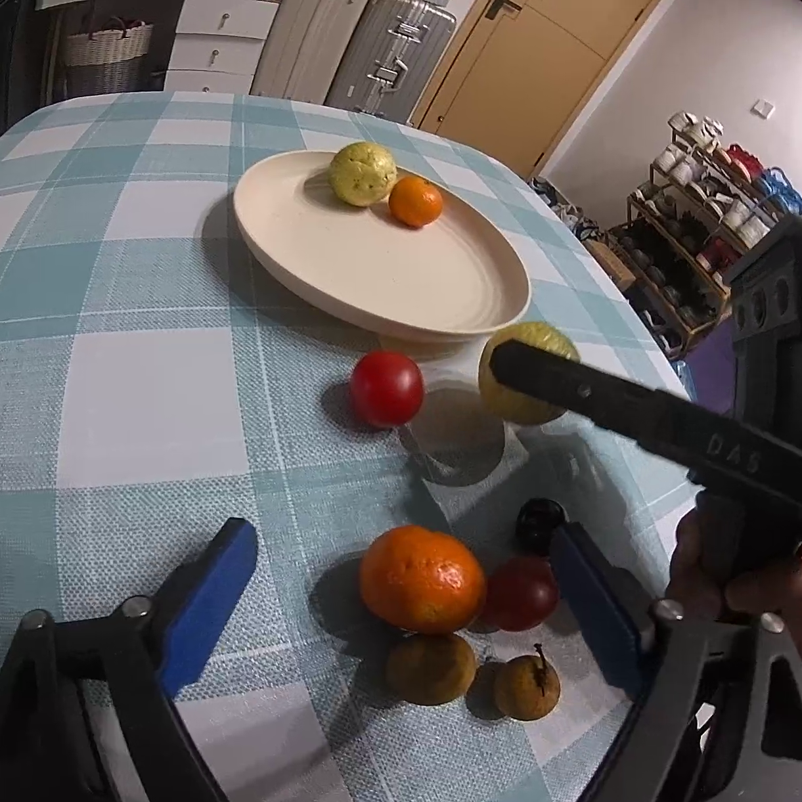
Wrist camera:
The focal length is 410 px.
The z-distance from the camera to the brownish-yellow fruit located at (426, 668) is twelve centimetres.
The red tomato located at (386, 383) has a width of three centimetres.
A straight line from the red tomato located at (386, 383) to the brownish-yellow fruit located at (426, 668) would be twelve centimetres long.
